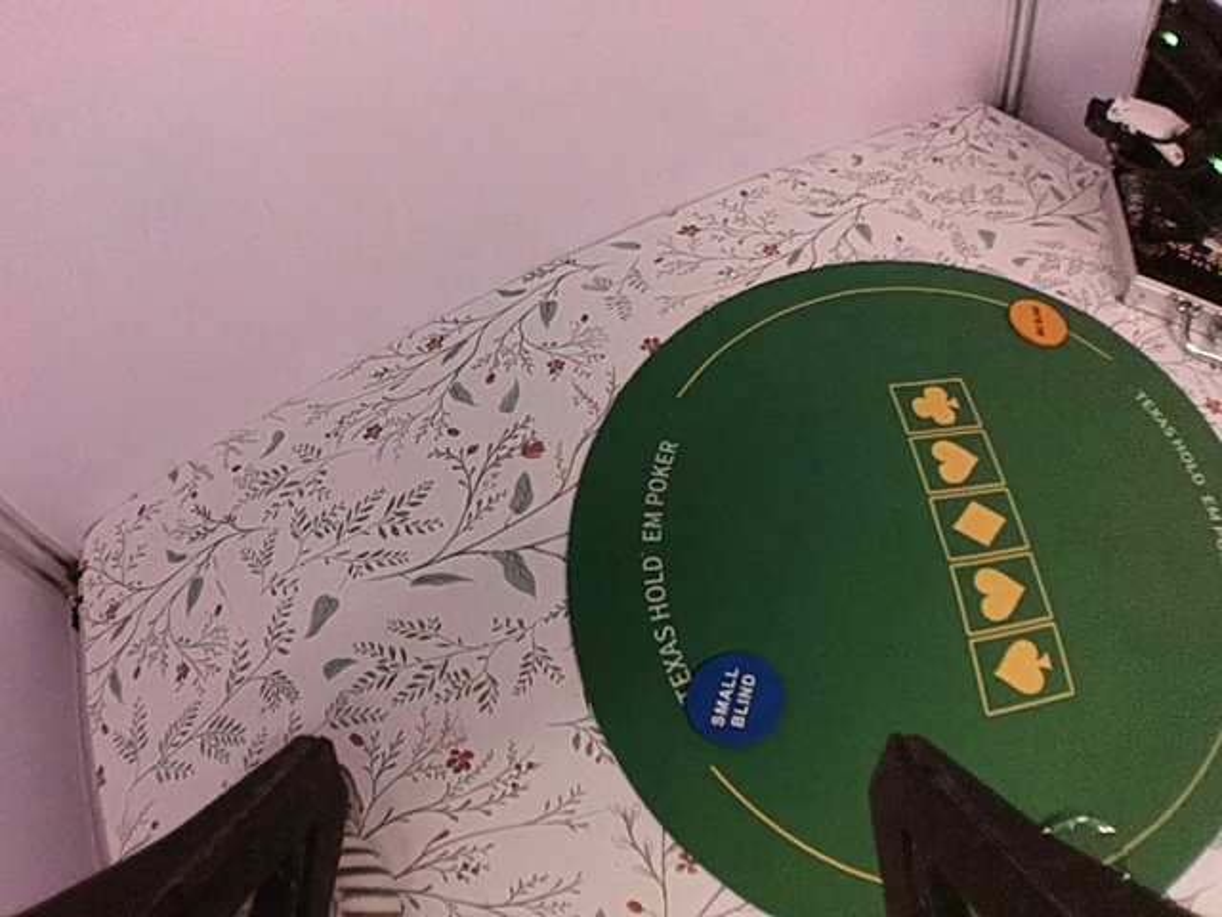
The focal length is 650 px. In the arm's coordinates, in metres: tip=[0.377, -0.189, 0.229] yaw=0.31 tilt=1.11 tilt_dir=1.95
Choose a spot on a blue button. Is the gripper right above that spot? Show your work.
Blue button: at (736, 698)
Spot straight below the gripper: (669, 845)
Error right in the image ≈ 0.036 m
Error up in the image ≈ 0.073 m
Image right, in the arm's axes = (cos(yaw), sin(yaw)) = (cos(0.31), sin(0.31)) = (0.952, 0.305)
Image up, in the arm's axes = (-sin(yaw), cos(yaw)) = (-0.305, 0.952)
Move = error right · image right + error up · image up = 0.036 · (0.952, 0.305) + 0.073 · (-0.305, 0.952) = (0.012, 0.080) m
New position = tip + move = (0.377, -0.189) + (0.012, 0.080) = (0.389, -0.109) m
Distance to move = √(0.012² + 0.080²) = 0.081 m
Lined up (within 0.02 m)? 0.081 ≥ 0.02, so no
